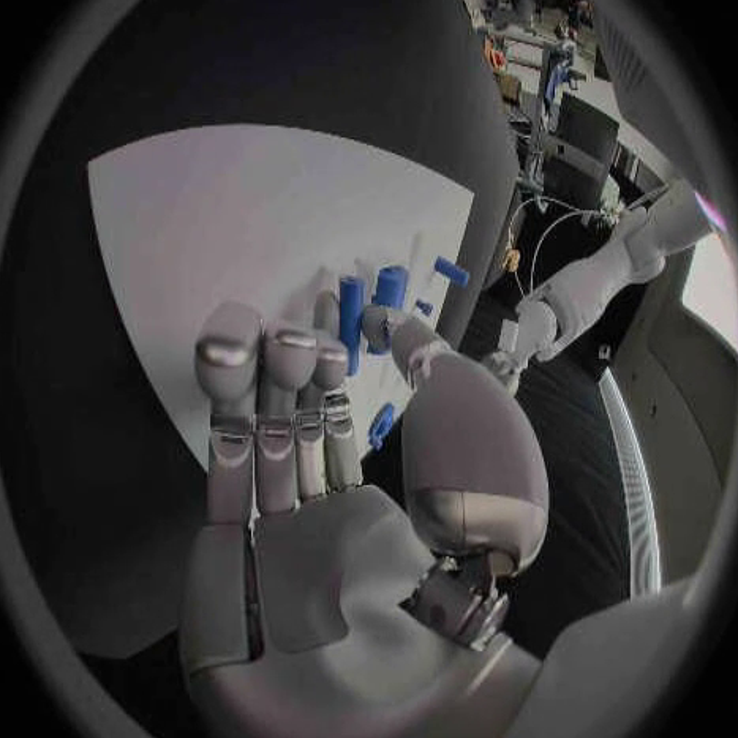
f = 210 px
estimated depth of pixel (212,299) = 3 inches
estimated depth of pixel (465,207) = 10 inches
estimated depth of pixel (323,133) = 3 inches
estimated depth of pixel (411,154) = 5 inches
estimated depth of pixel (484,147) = 9 inches
